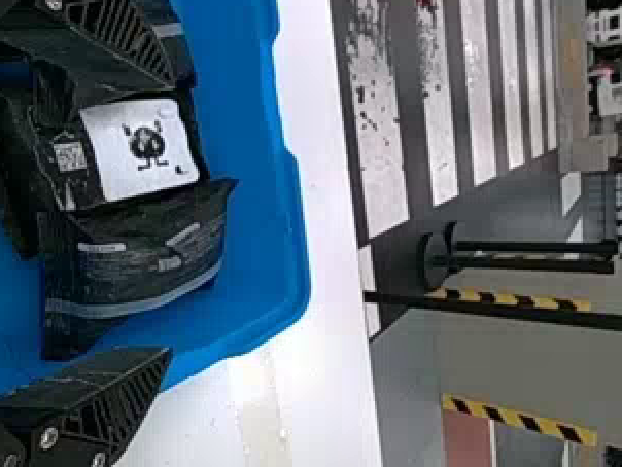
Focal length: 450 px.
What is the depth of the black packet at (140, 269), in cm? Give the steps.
Real span ≈ 9.9 cm
Edges: (43, 289), (221, 254)
Apparent span = √((221 - 43)² + (289 - 254)²) = 181 px
Distance = focal length · real span / apparent span = 450 · 9.9 / 181 = 24.6 cm
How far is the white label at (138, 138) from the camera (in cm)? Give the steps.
Real span ≈ 5.3 cm
Edges: (127, 101), (154, 192)
Apparent span = √((154 - 127)² + (192 - 101)²) = 95 px
Distance = focal length · real span / apparent span = 450 · 5.3 / 95 = 25.1 cm
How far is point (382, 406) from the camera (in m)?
2.094
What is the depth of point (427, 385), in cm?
248.4
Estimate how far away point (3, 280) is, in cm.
23.8
